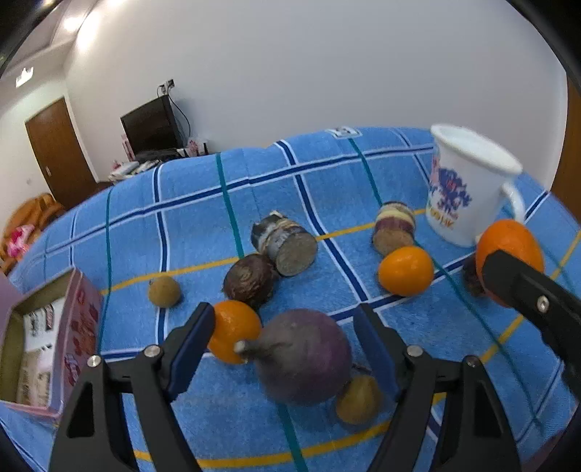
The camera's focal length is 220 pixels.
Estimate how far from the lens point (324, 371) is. Approximately 3.3 inches
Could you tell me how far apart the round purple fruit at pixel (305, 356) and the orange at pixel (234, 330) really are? Approximately 1.9 inches
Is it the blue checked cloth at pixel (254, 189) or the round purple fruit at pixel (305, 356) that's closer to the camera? The round purple fruit
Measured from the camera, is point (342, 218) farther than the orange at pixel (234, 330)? Yes
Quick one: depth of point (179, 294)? Approximately 6.3 inches
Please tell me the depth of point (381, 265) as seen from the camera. Approximately 5.8 inches
